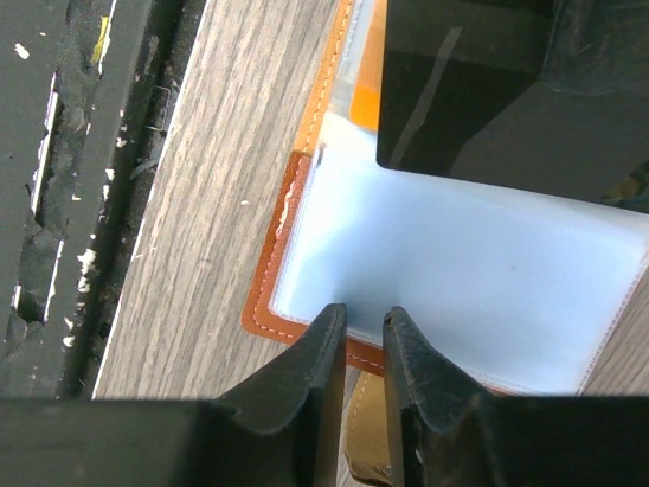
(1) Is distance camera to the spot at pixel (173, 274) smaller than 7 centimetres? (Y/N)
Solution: N.
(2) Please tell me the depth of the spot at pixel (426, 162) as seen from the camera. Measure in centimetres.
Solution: 12.4 centimetres.
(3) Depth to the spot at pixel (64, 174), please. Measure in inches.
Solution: 5.8 inches.
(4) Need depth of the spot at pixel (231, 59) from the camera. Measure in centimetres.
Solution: 13.1 centimetres.
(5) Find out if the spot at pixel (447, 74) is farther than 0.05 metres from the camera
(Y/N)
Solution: Y.
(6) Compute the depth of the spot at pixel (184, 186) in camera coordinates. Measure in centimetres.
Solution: 14.5 centimetres.
